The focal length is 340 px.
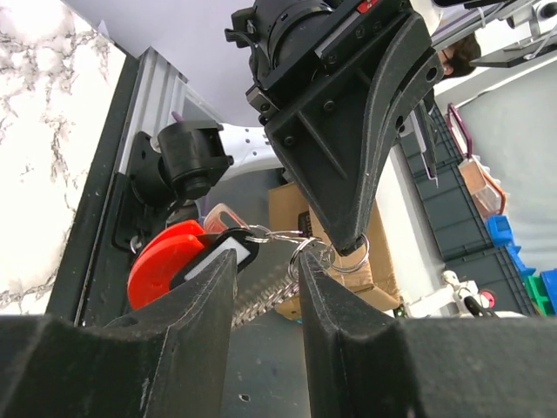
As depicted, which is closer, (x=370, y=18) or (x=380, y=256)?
(x=370, y=18)

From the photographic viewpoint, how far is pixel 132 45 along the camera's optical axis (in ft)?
2.01

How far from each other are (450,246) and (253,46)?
215.1 cm

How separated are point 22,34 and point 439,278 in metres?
2.18

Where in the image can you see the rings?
(352,261)

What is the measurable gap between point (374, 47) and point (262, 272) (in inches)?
5.02

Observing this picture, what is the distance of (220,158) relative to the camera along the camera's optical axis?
0.41 meters

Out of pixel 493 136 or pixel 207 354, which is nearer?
pixel 207 354

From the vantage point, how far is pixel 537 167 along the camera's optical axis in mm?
2196

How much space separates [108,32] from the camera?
23.14 inches

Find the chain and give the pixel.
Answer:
(261, 300)

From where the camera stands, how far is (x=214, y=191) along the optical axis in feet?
2.08

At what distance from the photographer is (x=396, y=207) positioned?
2.42 m

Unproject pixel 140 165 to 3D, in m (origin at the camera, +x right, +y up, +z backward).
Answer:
(-0.200, 0.067, -0.484)

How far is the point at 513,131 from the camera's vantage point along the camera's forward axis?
2.38 metres

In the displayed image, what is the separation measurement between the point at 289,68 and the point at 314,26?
37mm

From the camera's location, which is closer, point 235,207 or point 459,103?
point 235,207

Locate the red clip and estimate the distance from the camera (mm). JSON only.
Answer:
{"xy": [162, 261], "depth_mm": 151}

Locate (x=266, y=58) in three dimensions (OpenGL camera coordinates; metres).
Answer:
(-0.010, 0.113, -0.249)

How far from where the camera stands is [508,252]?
188.0 cm
